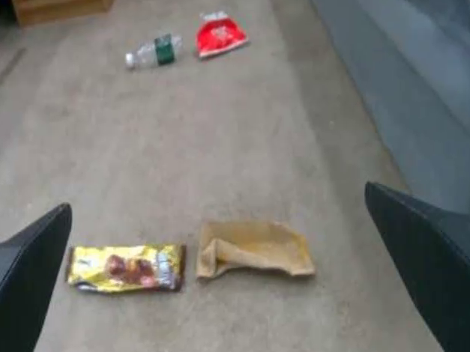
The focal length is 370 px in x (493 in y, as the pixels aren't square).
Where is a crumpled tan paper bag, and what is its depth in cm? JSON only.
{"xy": [254, 248], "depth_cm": 57.2}
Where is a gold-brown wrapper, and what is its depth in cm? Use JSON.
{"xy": [126, 266], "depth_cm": 62.3}
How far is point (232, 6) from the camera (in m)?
1.387
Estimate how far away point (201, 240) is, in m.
0.597
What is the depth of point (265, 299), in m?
0.558
